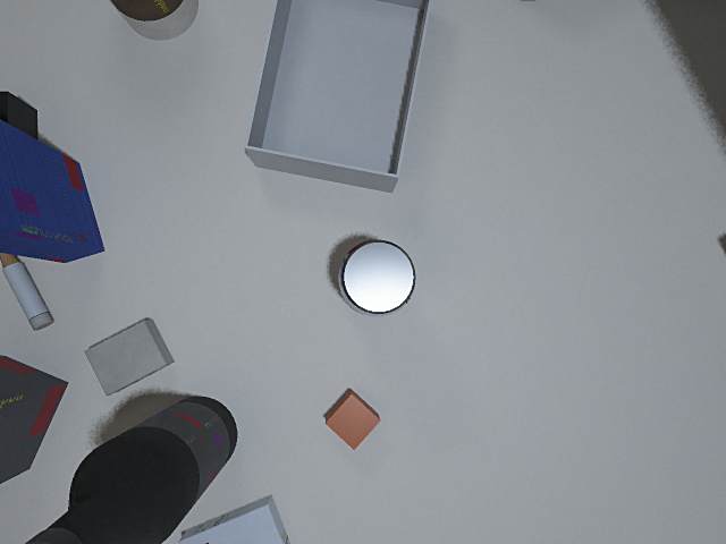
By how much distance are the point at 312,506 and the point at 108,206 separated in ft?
1.165

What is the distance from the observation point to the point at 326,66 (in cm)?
59.8

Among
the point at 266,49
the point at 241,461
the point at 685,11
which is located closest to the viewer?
the point at 266,49

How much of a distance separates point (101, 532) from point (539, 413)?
1.361 ft

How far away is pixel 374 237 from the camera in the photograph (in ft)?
1.940

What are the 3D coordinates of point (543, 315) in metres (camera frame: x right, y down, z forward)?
(0.181, 0.044, 0.591)

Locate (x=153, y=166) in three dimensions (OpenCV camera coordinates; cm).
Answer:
(-20.8, -10.6, 58.9)

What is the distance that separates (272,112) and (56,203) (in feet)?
0.714

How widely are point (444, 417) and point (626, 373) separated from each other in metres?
0.188

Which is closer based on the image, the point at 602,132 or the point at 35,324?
the point at 35,324

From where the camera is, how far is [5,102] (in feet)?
1.755

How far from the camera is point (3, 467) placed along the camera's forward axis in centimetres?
51.2

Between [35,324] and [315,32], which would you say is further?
[315,32]

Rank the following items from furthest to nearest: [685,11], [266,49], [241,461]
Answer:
[685,11]
[241,461]
[266,49]

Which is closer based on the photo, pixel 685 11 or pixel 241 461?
pixel 241 461

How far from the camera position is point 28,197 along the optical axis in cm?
45.8

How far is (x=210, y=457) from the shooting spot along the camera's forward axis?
462 millimetres

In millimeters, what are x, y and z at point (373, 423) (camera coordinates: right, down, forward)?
(10, 139, 544)

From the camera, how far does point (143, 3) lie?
52.7cm

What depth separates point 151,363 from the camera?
549 millimetres

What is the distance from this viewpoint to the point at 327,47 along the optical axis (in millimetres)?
599

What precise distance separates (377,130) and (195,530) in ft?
1.384

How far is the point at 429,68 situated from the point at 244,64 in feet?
0.615
